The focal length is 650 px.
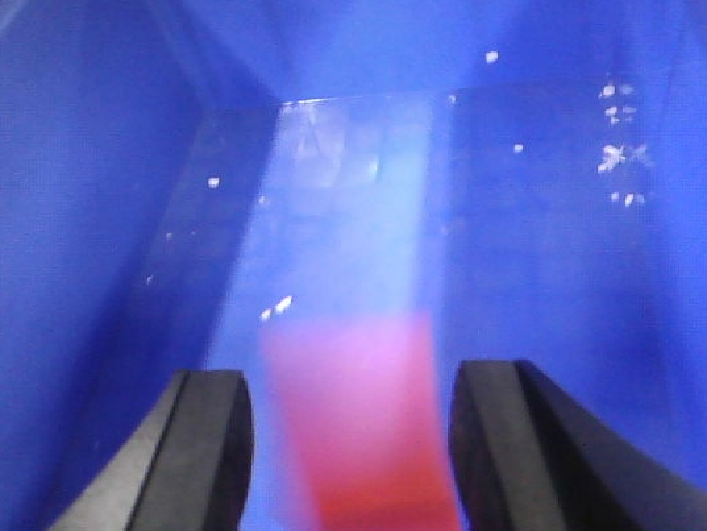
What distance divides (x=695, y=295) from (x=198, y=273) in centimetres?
28.2

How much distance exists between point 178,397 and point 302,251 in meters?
0.312

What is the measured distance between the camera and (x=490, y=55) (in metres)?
0.447

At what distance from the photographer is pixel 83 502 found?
8.2cm

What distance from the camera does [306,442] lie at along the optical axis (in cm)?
33.9

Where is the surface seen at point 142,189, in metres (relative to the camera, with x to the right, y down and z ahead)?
(-0.142, -0.052, 0.438)

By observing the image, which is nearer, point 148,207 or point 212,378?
point 212,378

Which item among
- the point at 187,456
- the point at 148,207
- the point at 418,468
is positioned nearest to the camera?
the point at 187,456

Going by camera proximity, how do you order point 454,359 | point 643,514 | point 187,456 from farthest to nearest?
point 454,359
point 187,456
point 643,514

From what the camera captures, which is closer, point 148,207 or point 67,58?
point 67,58

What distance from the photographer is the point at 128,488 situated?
8.4 centimetres

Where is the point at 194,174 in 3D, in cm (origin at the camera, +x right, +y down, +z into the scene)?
(-11.8, -6.7, 47.9)

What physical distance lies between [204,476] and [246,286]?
1.061 feet

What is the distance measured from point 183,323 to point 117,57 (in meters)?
0.177

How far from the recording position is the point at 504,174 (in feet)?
1.355

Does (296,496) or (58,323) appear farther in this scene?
(58,323)

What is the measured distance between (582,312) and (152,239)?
279mm

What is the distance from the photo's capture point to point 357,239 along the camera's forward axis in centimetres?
40.9

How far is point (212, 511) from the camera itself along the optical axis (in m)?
0.085

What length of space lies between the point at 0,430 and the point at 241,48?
0.296 m

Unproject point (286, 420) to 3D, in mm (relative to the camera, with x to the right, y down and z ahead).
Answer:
(-35, 82, 348)

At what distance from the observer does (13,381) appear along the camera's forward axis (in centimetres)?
33.1

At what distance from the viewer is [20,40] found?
13.33 inches
